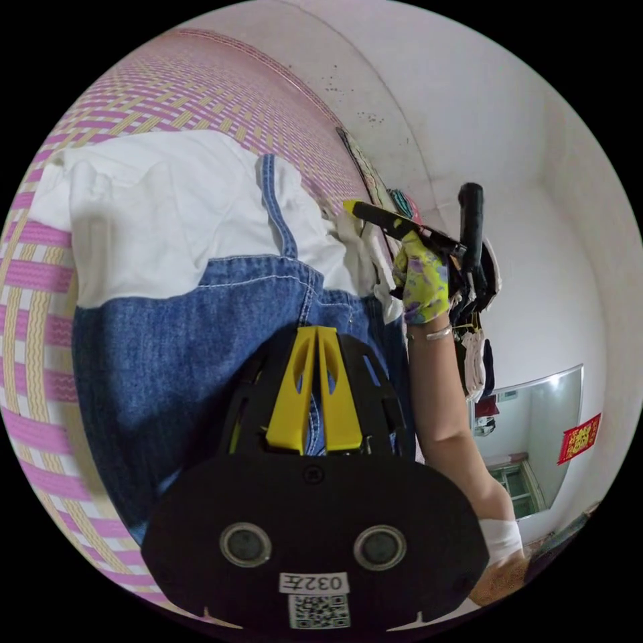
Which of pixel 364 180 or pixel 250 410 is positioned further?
pixel 364 180

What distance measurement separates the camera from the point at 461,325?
1.05 meters

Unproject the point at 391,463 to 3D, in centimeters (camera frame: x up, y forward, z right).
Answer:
(-4.1, 4.8, 2.1)

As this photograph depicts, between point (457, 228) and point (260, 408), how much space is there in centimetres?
247.3

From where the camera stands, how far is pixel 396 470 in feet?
0.15

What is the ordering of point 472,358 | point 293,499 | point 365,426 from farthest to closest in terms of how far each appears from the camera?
point 472,358
point 365,426
point 293,499

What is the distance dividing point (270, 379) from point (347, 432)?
4.2 centimetres

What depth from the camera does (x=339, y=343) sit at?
0.360ft

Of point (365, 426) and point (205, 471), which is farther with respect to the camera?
point (365, 426)

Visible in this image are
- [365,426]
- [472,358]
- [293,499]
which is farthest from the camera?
[472,358]

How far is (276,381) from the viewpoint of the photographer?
0.08m

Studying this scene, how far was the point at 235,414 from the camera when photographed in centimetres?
6.7

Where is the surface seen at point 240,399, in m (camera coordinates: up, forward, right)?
(-0.030, 0.073, -0.036)

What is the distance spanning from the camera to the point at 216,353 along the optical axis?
0.08 meters

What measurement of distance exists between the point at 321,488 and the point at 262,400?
43 millimetres

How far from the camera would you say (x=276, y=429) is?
64mm

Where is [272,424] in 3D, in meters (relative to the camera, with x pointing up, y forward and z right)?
(-0.036, 0.066, -0.020)

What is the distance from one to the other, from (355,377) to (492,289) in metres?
0.94

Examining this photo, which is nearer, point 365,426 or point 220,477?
point 220,477

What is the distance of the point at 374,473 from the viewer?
4.5cm

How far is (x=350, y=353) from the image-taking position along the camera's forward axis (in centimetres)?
10.3

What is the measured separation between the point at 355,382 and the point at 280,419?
3.7cm

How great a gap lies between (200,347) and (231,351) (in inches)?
0.58
